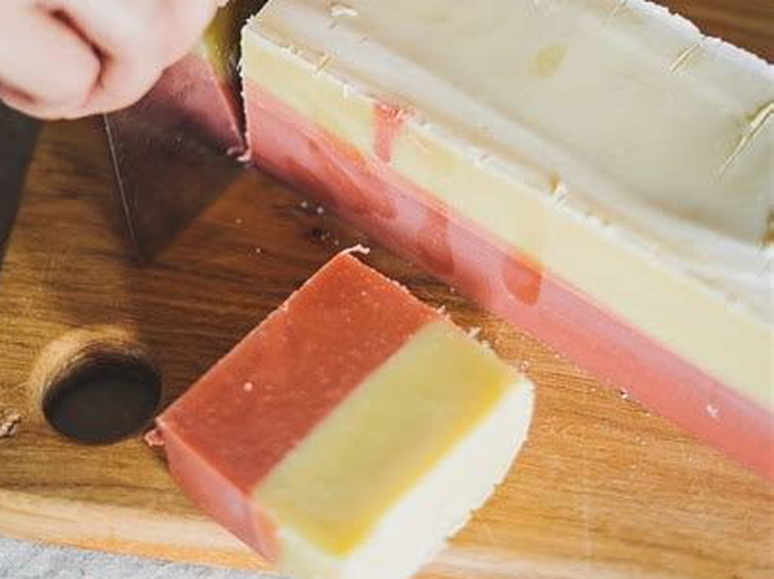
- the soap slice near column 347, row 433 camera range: 57.0 cm
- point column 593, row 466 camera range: 60.8 cm
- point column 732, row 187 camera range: 58.4 cm
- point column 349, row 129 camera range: 62.0 cm
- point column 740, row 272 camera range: 56.7 cm
